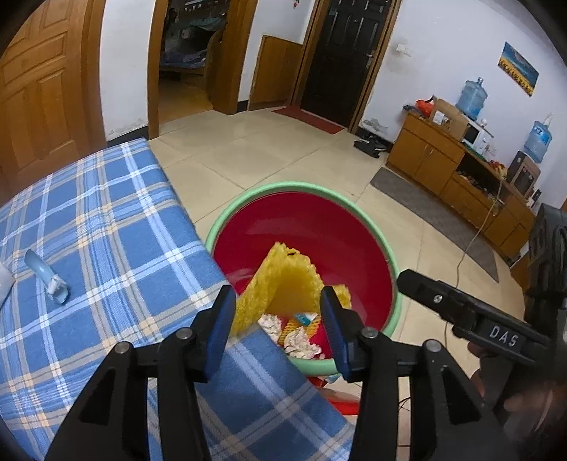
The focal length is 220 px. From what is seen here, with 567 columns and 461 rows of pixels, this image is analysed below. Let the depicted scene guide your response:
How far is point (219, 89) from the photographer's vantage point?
1.847m

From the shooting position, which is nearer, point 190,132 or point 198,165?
point 198,165

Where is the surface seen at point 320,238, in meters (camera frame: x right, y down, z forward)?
(0.062, 0.013, 0.366)

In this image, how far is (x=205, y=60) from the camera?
2394 mm

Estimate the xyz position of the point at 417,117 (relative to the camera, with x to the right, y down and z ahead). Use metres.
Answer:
(1.103, -0.932, 1.408)

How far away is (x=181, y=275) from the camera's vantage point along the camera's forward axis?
0.165m

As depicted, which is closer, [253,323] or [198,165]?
[253,323]

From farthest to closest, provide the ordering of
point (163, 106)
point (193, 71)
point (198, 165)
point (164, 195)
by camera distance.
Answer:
point (193, 71), point (163, 106), point (198, 165), point (164, 195)

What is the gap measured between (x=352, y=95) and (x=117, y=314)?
109.30 inches

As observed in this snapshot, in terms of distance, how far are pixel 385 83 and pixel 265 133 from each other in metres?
1.451

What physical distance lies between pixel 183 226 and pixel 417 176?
1998mm

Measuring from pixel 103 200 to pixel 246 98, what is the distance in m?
2.263

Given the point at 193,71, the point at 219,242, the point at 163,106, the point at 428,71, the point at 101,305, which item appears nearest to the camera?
the point at 101,305

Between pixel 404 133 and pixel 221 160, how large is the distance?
4.919 ft

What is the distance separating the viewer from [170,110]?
1.859 meters

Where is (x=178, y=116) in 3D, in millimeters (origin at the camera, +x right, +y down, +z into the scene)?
(-1021, -1119, 1778)

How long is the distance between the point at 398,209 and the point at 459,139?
881 mm

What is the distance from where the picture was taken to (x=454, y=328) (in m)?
0.081

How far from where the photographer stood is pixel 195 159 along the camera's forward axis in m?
1.291

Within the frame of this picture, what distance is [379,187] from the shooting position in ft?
4.983

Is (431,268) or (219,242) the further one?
(431,268)

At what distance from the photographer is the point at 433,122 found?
1367mm

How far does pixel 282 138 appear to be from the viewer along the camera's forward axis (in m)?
1.745
